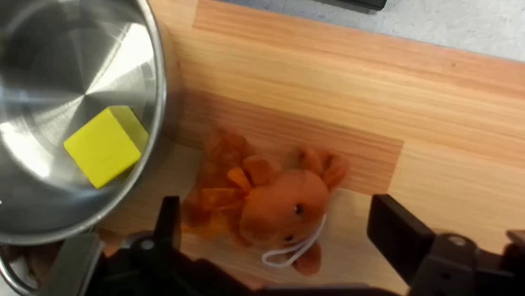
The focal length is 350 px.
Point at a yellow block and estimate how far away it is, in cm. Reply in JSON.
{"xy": [107, 146], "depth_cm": 18.0}
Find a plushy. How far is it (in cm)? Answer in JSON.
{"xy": [284, 205], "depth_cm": 17.1}
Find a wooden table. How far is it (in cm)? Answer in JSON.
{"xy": [296, 80], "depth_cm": 18.9}
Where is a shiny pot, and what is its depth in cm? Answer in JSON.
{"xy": [44, 80], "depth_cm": 20.6}
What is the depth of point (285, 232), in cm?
17.4
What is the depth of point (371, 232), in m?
0.16
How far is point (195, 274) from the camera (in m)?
0.09
